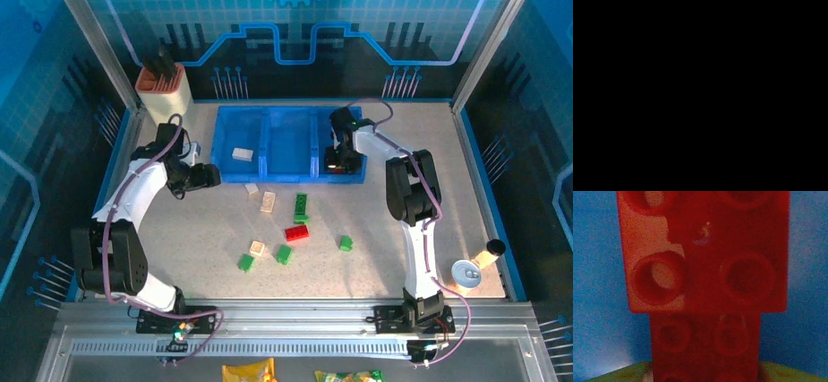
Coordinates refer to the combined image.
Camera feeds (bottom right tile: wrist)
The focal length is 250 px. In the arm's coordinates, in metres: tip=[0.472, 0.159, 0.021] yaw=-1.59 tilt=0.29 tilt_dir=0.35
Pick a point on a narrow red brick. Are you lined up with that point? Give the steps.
Narrow red brick: pixel (706, 368)
Spot straight below the gripper: (704, 373)
Offset right in the picture ≈ 0.003 m
Offset up in the picture ≈ 0.013 m
Picture right, in the arm's axes = (cos(yaw), sin(yaw)) = (cos(-1.59), sin(-1.59)) = (-0.019, -1.000)
Picture up, in the arm's axes = (-sin(yaw), cos(yaw)) = (1.000, -0.019)
Move = offset right × picture right + offset up × picture up = 0.003 × (-0.019, -1.000) + 0.013 × (1.000, -0.019) = (0.013, -0.003) m
Target = tip + move = (0.472, 0.159) + (0.013, -0.003) = (0.485, 0.156) m
Length of the move = √(0.013² + (-0.003)²) = 0.013 m
Lined up (within 0.02 m)? 0.013 < 0.02, so yes
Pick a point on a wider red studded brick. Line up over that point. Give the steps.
Wider red studded brick: pixel (703, 228)
Spot straight below the gripper: (704, 373)
Offset right in the picture ≈ 0.005 m
Offset up in the picture ≈ 0.052 m
Picture right, in the arm's axes = (cos(yaw), sin(yaw)) = (cos(-1.59), sin(-1.59)) = (-0.019, -1.000)
Picture up, in the arm's axes = (-sin(yaw), cos(yaw)) = (1.000, -0.019)
Move = offset right × picture right + offset up × picture up = 0.005 × (-0.019, -1.000) + 0.052 × (1.000, -0.019) = (0.052, -0.006) m
Target = tip + move = (0.472, 0.159) + (0.052, -0.006) = (0.524, 0.153) m
Length of the move = √(0.052² + (-0.006)²) = 0.052 m
Lined up before moving (within 0.02 m)? 0.052 ≥ 0.02, so no
